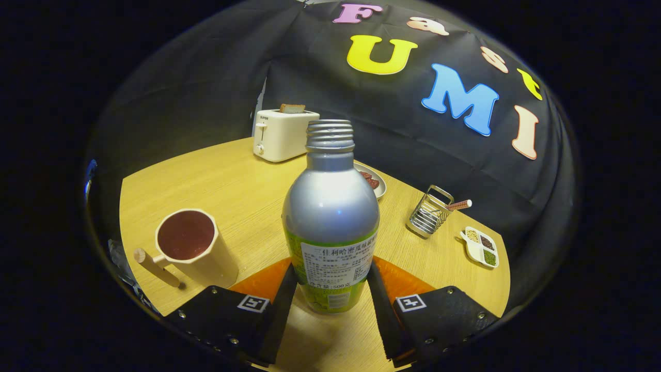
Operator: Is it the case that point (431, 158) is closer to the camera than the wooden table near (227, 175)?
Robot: no
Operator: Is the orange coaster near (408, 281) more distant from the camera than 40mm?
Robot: yes
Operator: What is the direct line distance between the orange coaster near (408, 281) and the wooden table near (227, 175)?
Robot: approximately 497mm
